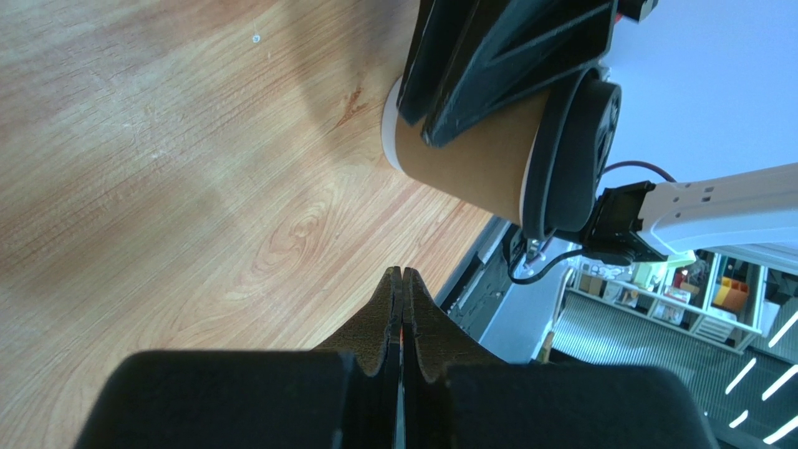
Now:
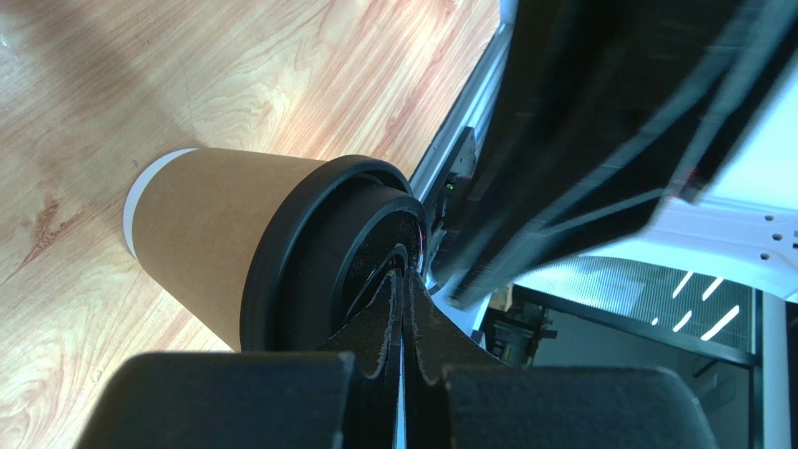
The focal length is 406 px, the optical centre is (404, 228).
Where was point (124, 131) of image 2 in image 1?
[398, 55]
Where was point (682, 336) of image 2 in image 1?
[740, 434]
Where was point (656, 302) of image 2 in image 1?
[708, 391]
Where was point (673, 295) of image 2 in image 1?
[728, 389]
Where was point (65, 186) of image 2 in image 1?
[366, 80]
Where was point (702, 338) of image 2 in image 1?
[764, 440]
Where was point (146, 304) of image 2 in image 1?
[372, 193]
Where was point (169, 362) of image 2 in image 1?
on the gripper
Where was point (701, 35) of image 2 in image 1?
out of view
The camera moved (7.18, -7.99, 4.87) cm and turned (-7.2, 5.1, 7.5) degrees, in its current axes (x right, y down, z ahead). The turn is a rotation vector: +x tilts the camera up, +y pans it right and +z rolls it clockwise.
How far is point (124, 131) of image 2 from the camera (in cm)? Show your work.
Same point in image 1: (398, 55)
Lens distortion: small
Without the rotation = (398, 55) rotated by (7.2, -5.1, -7.5) degrees = (332, -6)
Parallax in x = 332 − 124 = 208 px
Pixels from centre = 332 − 404 = -72 px
Depth = (focal length × move right − pixels from centre × move ahead) / parallax = (406 × 7.18 − (-72) × 4.87) / 208 = (2915.08 − (-350.64)) / 208 = 3265.72 / 208 = 15.7 cm
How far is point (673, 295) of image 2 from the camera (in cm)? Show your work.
Same point in image 1: (728, 389)
Lens distortion: small
Without the rotation = (728, 389) rotated by (7.2, -5.1, -7.5) degrees = (676, 288)
Parallax in y = 288 − 295 = -7 px, too small to triangulate
Estimated depth ≈ 391.5 cm
